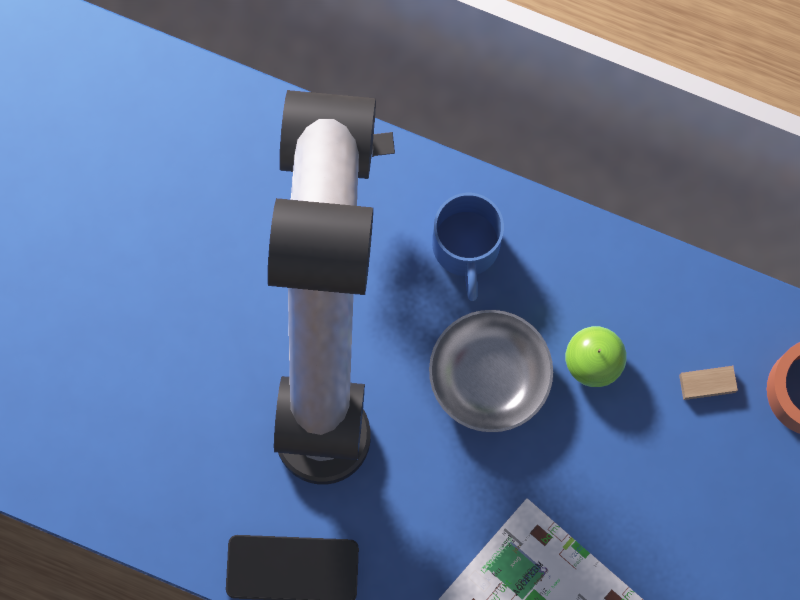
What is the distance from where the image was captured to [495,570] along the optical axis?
2332 millimetres

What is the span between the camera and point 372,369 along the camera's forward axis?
238.5 centimetres

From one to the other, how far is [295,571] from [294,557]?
0.015 meters

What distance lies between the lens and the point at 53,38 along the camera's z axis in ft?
8.073

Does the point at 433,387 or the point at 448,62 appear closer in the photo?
the point at 433,387

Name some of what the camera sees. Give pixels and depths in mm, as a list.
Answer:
- bowl (491, 371): 2382 mm
- phone (291, 568): 2331 mm

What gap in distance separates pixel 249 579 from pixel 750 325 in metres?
0.619

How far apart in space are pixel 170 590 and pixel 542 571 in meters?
0.800

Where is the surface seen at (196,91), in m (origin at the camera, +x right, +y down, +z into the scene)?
(-0.231, -0.236, 2.449)

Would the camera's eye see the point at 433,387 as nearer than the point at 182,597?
Yes

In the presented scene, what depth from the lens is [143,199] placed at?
2423mm

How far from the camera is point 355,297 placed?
2.402 metres

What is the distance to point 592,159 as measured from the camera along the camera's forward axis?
2671 mm

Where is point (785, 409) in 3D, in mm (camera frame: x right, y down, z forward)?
(416, 118, 2332)

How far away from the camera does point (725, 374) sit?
7.781 feet

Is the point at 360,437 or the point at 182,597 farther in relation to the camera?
the point at 182,597

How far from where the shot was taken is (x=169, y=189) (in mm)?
2426

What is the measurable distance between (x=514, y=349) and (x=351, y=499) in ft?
0.800
